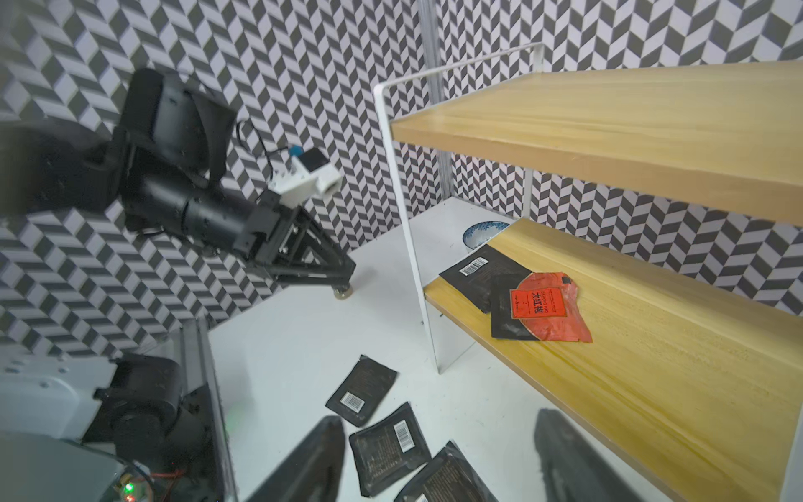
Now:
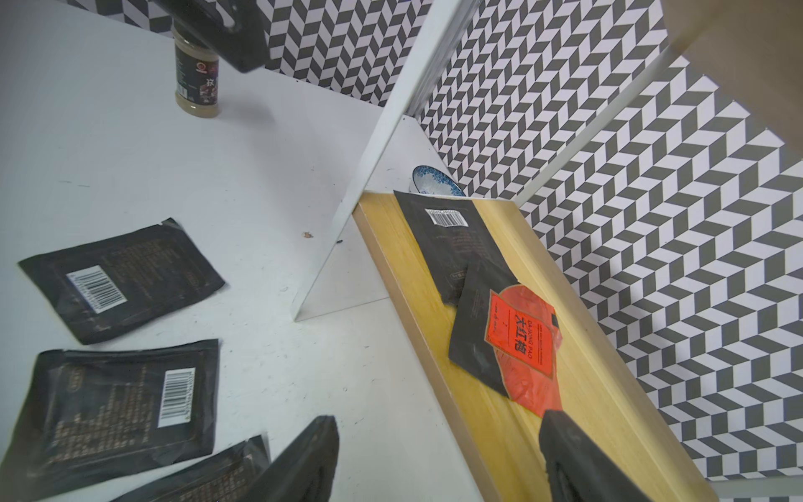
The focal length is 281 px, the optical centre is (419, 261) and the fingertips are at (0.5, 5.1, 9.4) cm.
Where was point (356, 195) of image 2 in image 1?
[421, 292]
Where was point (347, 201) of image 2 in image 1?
[420, 297]
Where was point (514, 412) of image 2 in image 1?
[547, 346]
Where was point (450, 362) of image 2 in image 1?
[497, 339]
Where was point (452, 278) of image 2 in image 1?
[484, 297]
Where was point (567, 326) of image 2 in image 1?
[592, 275]
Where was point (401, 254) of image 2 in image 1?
[454, 303]
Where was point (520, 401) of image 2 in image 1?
[550, 338]
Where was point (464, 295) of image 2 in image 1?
[492, 303]
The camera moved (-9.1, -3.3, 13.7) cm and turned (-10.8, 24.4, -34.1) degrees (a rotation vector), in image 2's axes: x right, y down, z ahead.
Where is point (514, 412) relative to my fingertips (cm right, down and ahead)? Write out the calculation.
Same point in image 1: (547, 346)
Lens distortion: small
Corrected for the turn = (547, 346) rotated by (10.8, -24.4, 34.1) degrees = (376, 307)
Shift in x = 376 − 514 = -138 px
Pixels from centre = 376 − 419 = -43 px
Depth = (focal length × move right − pixels from centre × move ahead) / shift = (281 × (-9.1) − (-43) × 13.7) / (-138) = (-2557.1 − (-589.1)) / (-138) = -1968 / (-138) = 14.3 cm
Right of the camera ≈ 4.8 cm
Down from the camera ≈ 7.2 cm
From the fingertips = (right, down, depth) − fingertips = (4.8, 7.2, 14.3) − (0.5, 5.1, 9.4) = (4.3, 2.1, 4.9) cm
Between the fingers? no
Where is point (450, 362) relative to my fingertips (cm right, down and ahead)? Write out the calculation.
Same point in image 1: (497, 339)
Lens distortion: small
Corrected for the turn = (497, 339) rotated by (10.8, -24.4, 34.1) degrees = (341, 281)
Shift in x = 341 − 450 = -109 px
Pixels from centre = 341 − 419 = -78 px
Depth = (focal length × move right − pixels from centre × move ahead) / shift = (281 × (-9.1) − (-78) × 13.7) / (-109) = (-2557.1 − (-1068.6)) / (-109) = -1488.5 / (-109) = 13.7 cm
Right of the camera ≈ 1.5 cm
Down from the camera ≈ 4.6 cm
From the fingertips = (right, down, depth) − fingertips = (1.5, 4.6, 13.7) − (0.5, 5.1, 9.4) = (1.0, -0.5, 4.3) cm
Between the fingers? no
